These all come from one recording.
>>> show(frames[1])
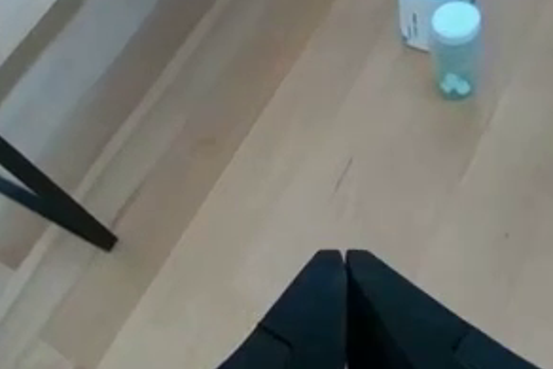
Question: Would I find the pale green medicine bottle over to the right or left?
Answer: right

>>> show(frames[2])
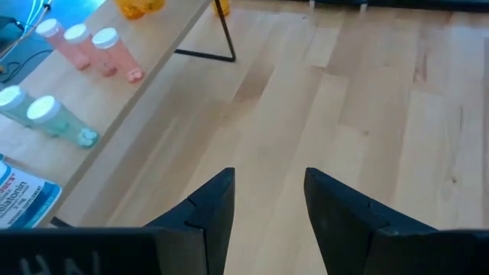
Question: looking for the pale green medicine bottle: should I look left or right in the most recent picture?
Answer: left

